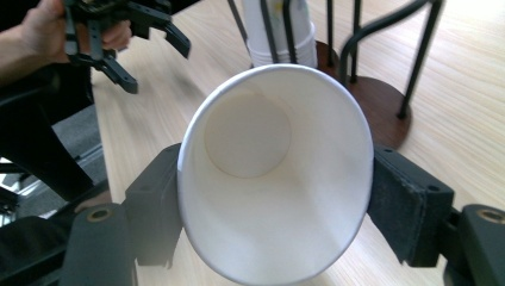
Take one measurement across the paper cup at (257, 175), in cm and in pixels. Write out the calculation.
Actual span ≈ 6.3 cm
Opposite edges: (178, 175), (372, 175)
Span in the image = 372 - 178 = 194 px
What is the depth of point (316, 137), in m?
0.116
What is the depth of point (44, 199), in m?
1.279
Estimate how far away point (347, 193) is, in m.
0.094
